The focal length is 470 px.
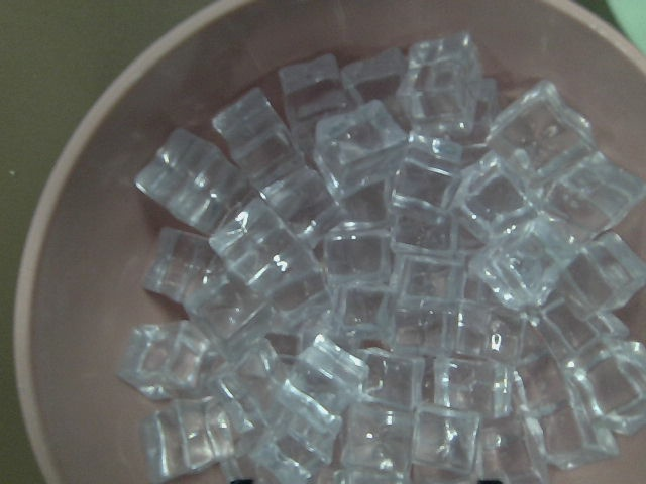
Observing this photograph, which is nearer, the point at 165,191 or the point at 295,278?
the point at 165,191

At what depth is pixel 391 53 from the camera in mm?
149

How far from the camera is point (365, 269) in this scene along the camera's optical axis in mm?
170

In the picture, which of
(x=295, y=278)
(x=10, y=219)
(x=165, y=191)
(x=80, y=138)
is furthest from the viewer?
(x=10, y=219)

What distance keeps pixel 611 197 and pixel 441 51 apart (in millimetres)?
74

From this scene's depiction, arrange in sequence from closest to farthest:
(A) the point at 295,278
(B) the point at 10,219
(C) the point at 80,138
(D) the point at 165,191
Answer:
(C) the point at 80,138, (D) the point at 165,191, (A) the point at 295,278, (B) the point at 10,219

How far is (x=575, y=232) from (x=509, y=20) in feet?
0.242

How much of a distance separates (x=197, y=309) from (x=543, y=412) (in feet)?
0.429

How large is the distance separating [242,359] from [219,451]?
0.033m

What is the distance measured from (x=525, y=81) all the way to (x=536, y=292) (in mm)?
71

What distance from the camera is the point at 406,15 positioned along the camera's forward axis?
13.3 cm

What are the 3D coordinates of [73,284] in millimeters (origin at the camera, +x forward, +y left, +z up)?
(131, 70, -12)

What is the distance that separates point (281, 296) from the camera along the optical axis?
0.553 feet

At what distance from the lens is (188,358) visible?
16.2 centimetres

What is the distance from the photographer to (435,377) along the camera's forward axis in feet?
0.568

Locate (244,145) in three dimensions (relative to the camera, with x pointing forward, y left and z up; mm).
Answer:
(153, 26, 31)

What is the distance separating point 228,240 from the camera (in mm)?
163

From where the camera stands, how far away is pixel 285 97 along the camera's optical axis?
0.149 meters

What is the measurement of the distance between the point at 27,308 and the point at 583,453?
17.9 cm

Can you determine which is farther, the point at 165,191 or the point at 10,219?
the point at 10,219

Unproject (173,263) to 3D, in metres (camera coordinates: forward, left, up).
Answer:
(0.163, 0.053, -0.008)

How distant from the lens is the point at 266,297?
168 mm

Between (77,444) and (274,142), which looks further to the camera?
(274,142)
